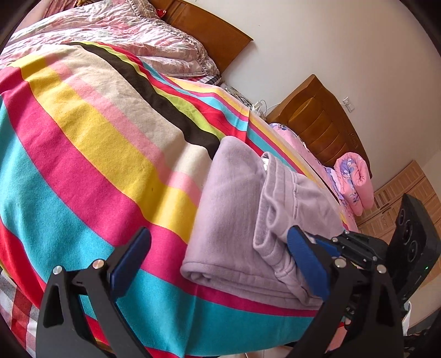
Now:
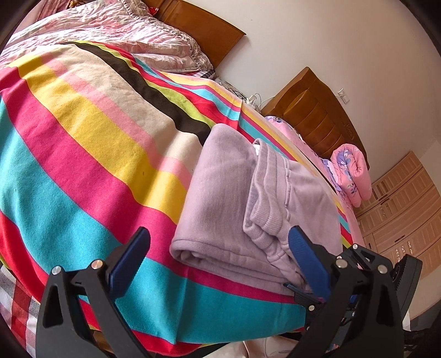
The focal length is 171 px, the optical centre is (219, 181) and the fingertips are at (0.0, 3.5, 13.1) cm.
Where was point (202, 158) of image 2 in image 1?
[213, 174]
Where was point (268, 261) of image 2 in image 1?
[275, 278]
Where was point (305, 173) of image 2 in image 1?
[312, 187]
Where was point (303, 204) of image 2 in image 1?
[310, 219]
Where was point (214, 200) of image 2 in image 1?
[225, 219]
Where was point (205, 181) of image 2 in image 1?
[215, 200]
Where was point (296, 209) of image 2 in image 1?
[303, 225]
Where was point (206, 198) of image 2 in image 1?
[218, 218]
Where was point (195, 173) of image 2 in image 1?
[205, 190]
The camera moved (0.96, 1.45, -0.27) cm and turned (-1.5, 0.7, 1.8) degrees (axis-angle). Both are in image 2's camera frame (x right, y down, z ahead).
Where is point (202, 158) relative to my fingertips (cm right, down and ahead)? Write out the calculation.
Match in image 1: (213, 174)
Lens distortion: small
Corrected for the turn = (213, 174) rotated by (1.5, -0.7, -1.8) degrees = (211, 170)
Disparity in y = 170 - 158 = 12 px
Pixels from centre = 170 - 181 = -11 px
Depth = (focal length × move down - pixels from centre × move ahead) / disparity = (171 × 1.45 - (-11) × (-0.27)) / 12 = (247.95 - 2.97) / 12 = 244.98 / 12 = 20.4 cm
Right of the camera = (x - centre x) × depth / focal length = (202 - 219) × 20.4 / 171 = -2.0 cm
Down from the camera = (y - centre y) × depth / focal length = (158 - 181) × 20.4 / 171 = -2.7 cm
From the fingertips = (right, down, depth) - fingertips = (-2.0, -2.7, 20.4) - (0.0, 3.5, 13.1) = (-2.0, -6.2, 7.3) cm
Would the fingertips close on that exact spot? no
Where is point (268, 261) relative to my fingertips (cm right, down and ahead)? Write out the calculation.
Match in image 1: (275, 278)
Lens distortion: too large to triangulate
Estimated depth ≈ 16.9 cm
Right of the camera ≈ 5.4 cm
Down from the camera ≈ 8.9 cm
From the fingertips = (right, down, depth) - fingertips = (5.4, 8.9, 16.9) - (0.0, 3.5, 13.1) = (5.4, 5.4, 3.8) cm
Would the fingertips close on that exact spot? no
